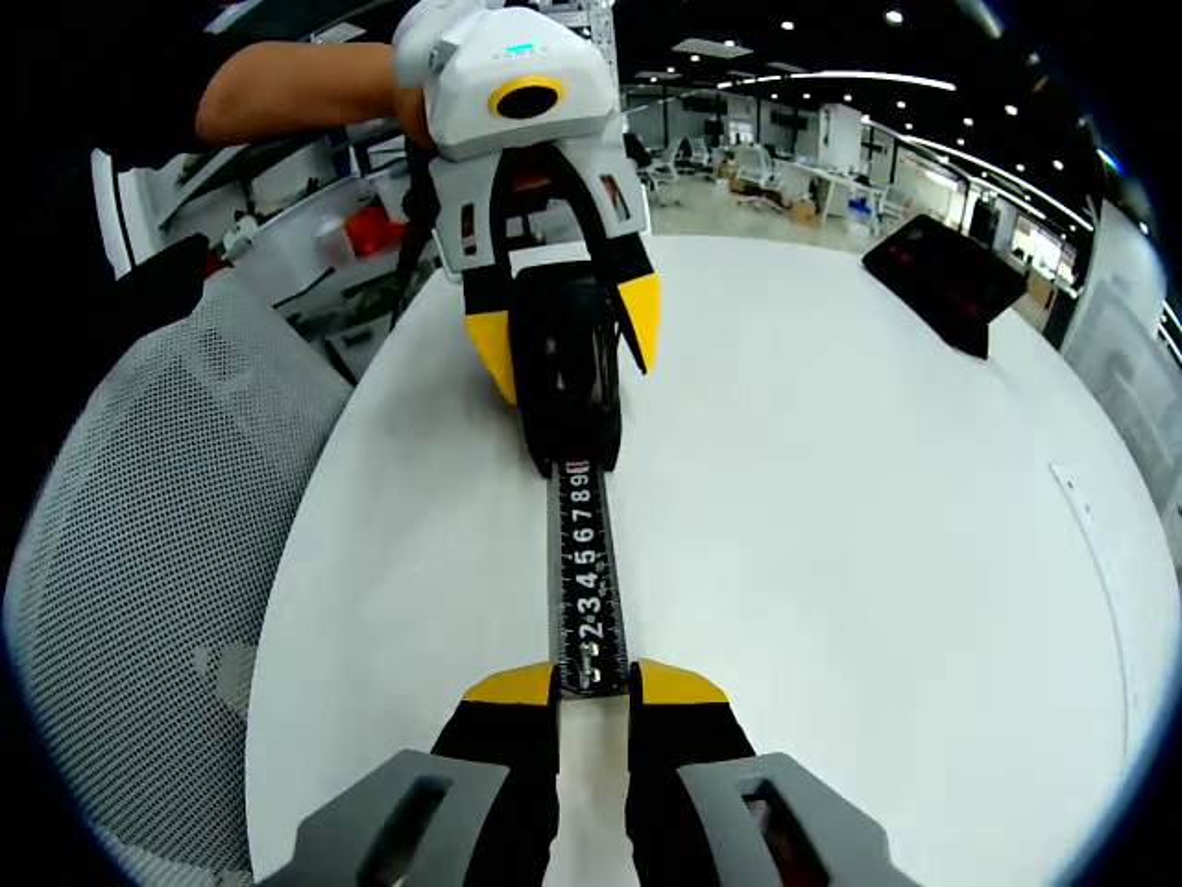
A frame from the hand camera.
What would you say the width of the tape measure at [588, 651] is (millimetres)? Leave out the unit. 24
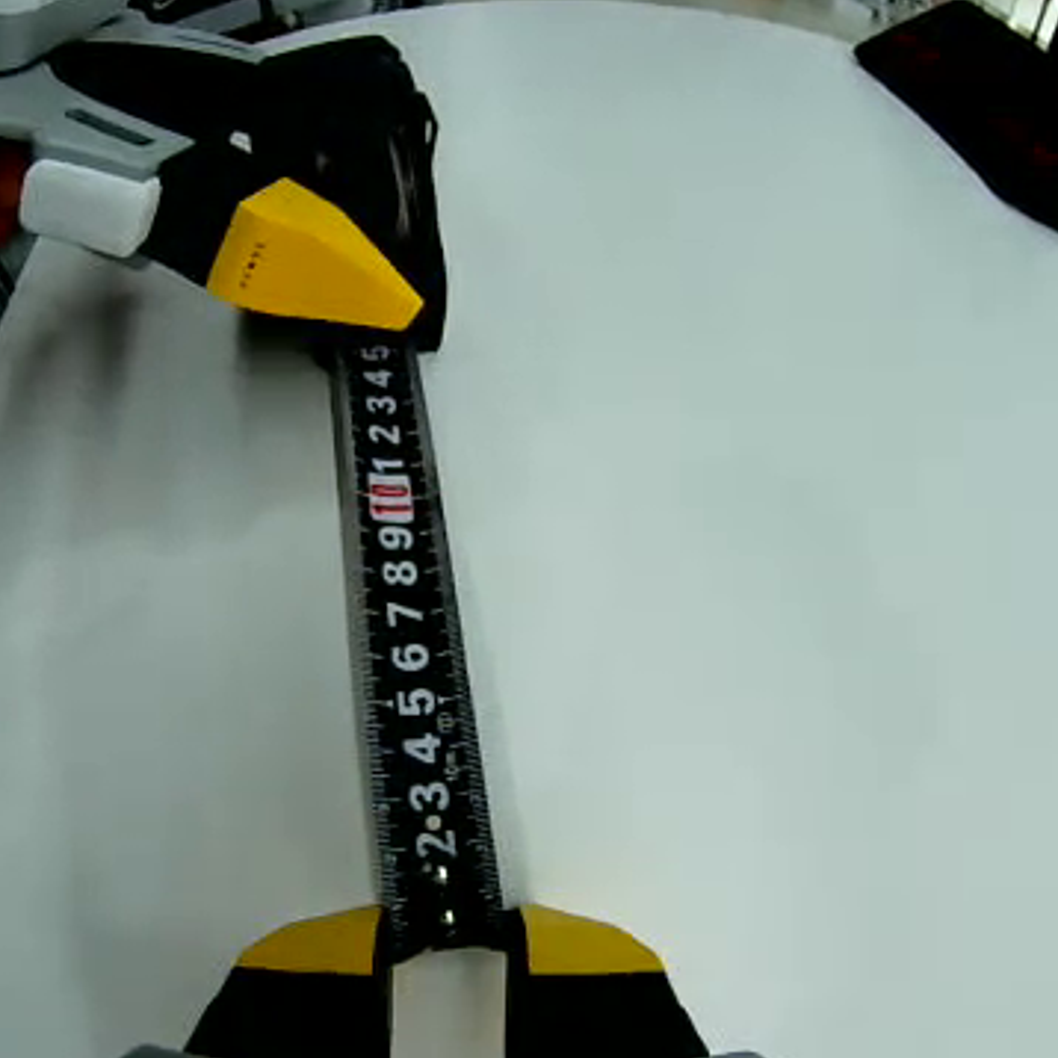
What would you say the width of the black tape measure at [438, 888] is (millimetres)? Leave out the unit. 21
